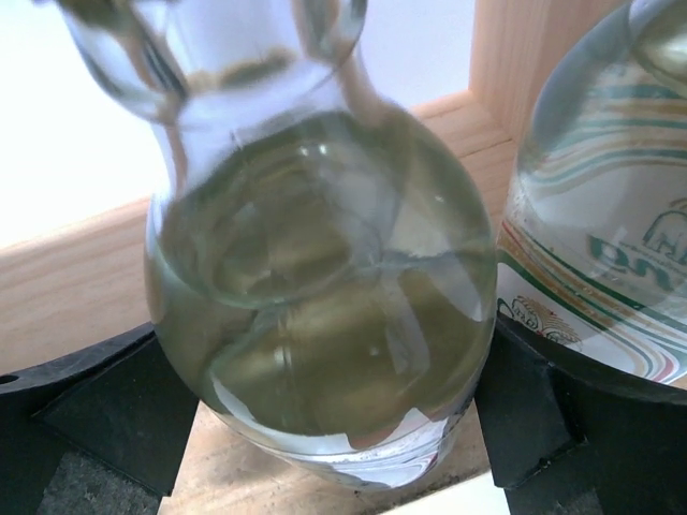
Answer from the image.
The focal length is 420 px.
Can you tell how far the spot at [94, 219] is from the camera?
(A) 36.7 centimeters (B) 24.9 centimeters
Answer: B
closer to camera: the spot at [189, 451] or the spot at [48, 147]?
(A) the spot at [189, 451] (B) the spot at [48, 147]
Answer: A
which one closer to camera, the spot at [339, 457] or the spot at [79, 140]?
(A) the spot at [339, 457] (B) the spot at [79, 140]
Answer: A
